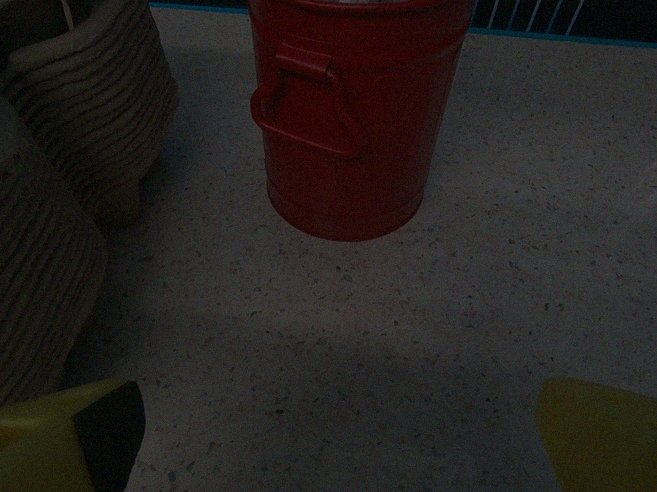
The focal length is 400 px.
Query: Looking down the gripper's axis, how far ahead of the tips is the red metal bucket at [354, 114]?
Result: 0.085 m
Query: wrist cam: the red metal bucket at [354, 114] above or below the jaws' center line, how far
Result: Up: 0.052 m
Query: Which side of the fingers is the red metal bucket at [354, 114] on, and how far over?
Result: Right: 0.007 m
